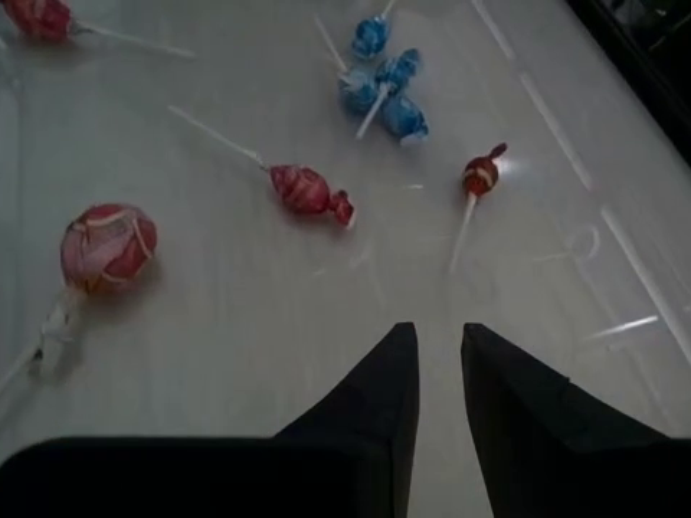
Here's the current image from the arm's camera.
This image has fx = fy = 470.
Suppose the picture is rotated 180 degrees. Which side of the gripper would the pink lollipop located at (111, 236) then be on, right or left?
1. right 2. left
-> 1
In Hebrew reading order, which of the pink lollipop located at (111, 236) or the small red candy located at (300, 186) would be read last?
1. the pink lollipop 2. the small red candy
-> 1
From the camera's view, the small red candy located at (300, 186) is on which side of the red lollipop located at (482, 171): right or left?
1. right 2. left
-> 2
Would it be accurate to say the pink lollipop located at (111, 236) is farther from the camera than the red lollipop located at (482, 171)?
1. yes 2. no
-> 2
